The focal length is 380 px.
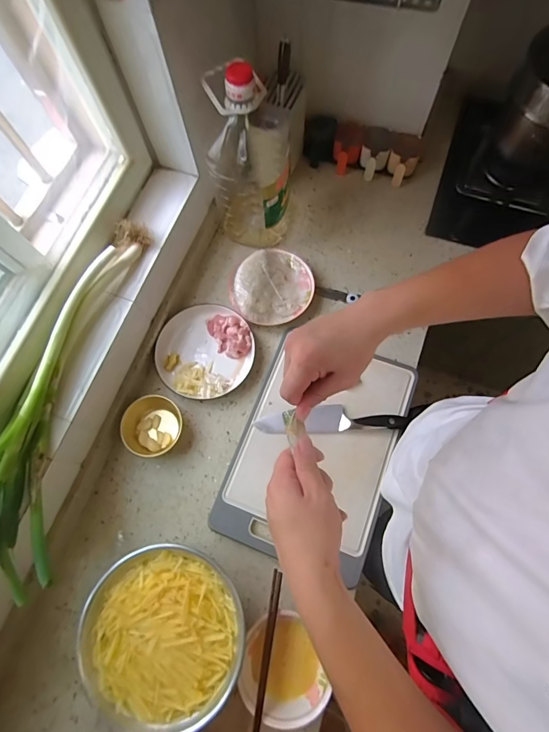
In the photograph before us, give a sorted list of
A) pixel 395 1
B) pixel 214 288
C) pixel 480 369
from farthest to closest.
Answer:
pixel 480 369 → pixel 214 288 → pixel 395 1

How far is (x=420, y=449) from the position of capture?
2.004ft

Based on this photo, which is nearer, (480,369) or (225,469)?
(225,469)

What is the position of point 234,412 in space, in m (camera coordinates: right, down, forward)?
(-0.082, 0.094, 0.770)

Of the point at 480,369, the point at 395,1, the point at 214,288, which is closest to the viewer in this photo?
the point at 395,1

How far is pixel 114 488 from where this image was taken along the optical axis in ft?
2.417

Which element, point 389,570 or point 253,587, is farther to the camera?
point 253,587

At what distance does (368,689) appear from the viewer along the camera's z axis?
11.83 inches

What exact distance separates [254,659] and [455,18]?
1160mm

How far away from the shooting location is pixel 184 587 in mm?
614

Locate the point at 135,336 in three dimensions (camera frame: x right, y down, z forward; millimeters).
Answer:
(-270, -58, 741)

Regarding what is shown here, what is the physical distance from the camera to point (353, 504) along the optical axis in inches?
27.54

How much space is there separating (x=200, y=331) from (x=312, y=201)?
417mm

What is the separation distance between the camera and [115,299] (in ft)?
2.279

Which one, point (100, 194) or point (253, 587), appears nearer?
point (253, 587)

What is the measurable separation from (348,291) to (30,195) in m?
0.686

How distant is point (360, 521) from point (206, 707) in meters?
0.361

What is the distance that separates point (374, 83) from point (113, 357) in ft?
2.587

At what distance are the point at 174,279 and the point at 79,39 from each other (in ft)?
1.281

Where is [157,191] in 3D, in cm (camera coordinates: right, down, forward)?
(-23.5, -35.0, 76.7)

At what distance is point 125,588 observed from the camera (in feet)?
2.023

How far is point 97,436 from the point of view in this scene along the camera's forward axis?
2.356ft

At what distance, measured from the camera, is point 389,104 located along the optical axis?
84.6cm
